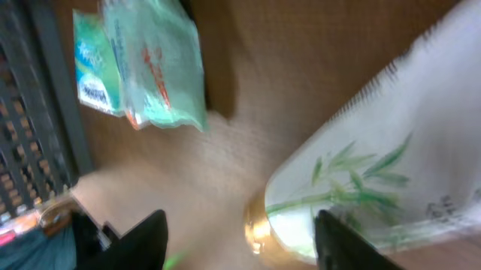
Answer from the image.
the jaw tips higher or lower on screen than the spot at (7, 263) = Higher.
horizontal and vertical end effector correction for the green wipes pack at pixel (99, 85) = Left 11.6 cm and up 2.4 cm.
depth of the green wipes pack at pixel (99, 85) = 20.2 cm.
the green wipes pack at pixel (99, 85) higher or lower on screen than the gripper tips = Higher.
